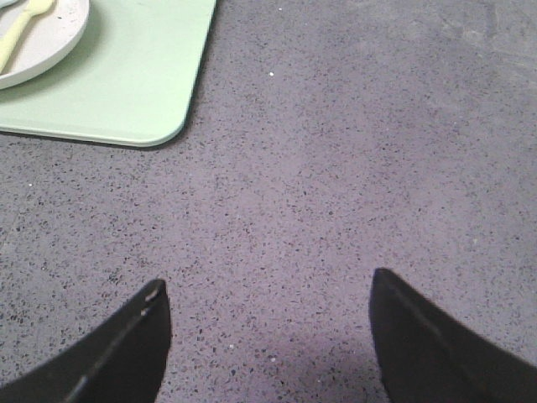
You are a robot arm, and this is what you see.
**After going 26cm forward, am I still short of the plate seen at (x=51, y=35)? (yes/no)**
yes

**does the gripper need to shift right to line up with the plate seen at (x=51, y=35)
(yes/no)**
no

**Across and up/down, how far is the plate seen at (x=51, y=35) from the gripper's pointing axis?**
21.9cm to the left / 7.1cm up

